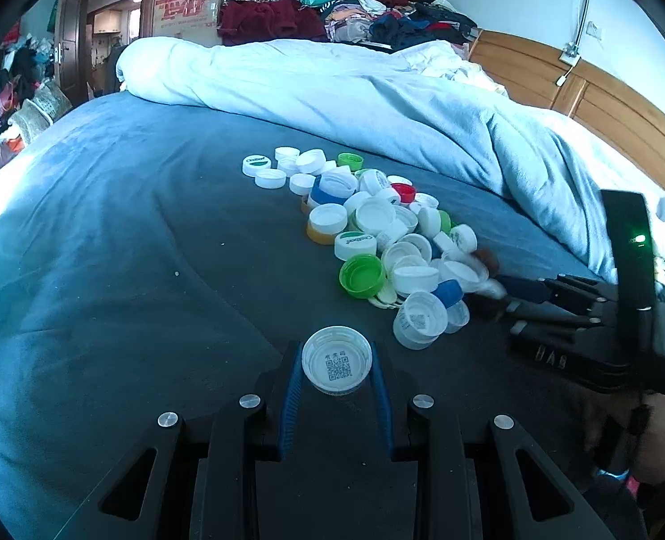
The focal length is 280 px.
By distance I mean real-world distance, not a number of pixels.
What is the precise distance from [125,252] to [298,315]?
141 millimetres

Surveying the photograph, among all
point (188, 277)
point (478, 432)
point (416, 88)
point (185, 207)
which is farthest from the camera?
point (416, 88)

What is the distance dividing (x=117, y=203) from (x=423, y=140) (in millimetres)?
381

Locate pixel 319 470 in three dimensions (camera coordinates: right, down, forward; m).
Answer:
(-0.006, 0.090, 0.099)

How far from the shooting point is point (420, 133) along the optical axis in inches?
13.52

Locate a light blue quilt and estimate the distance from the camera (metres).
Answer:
(377, 90), 0.413 metres

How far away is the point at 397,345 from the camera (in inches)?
6.14

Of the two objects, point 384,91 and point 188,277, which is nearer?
point 188,277

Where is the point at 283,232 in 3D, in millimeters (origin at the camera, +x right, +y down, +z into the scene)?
(-37, -29, 207)

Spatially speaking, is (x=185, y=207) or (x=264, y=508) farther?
(x=185, y=207)

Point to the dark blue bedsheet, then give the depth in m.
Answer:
[132, 246], 0.168 m

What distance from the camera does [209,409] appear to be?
0.108m

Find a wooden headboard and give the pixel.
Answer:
[600,95]

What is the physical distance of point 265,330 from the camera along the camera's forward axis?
0.147 m

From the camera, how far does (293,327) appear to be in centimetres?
15.1

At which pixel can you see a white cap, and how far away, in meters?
(336, 364), 0.108 meters

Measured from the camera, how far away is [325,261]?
0.631 ft

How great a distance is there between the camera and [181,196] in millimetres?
221

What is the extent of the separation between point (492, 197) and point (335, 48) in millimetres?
871

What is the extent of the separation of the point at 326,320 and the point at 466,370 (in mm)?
93

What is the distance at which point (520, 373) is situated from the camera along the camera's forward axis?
148 millimetres
